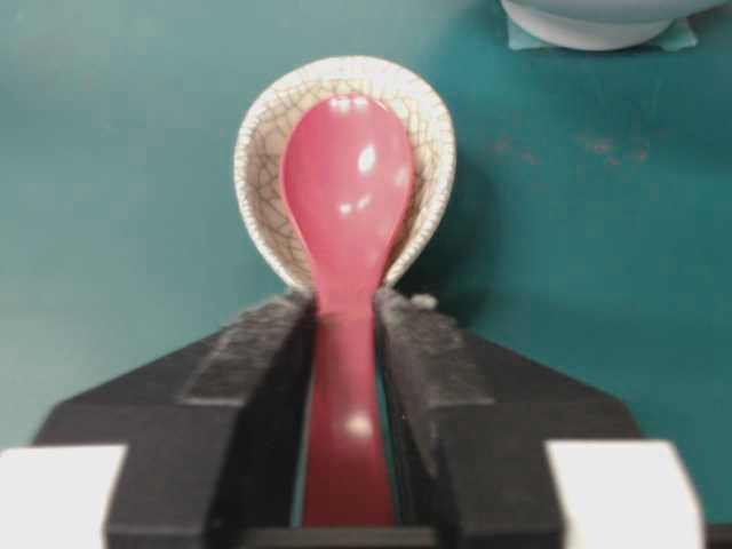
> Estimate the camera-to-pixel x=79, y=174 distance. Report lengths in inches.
9.8 inches
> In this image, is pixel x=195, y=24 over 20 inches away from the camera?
No
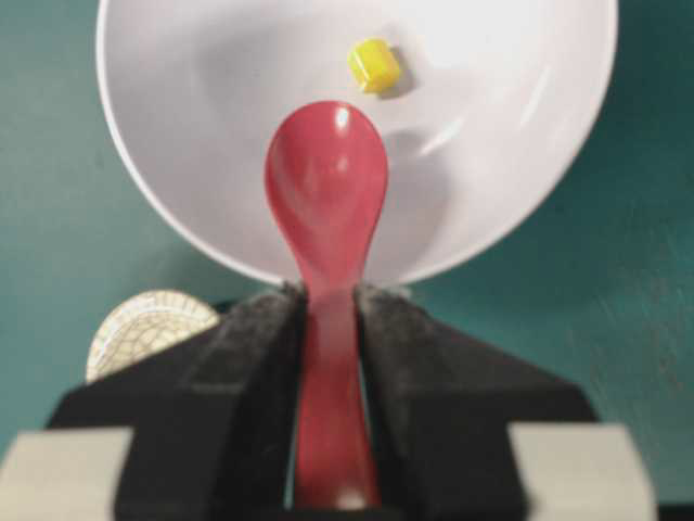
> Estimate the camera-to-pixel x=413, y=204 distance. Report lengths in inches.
9.2 inches
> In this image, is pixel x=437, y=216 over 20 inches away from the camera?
No
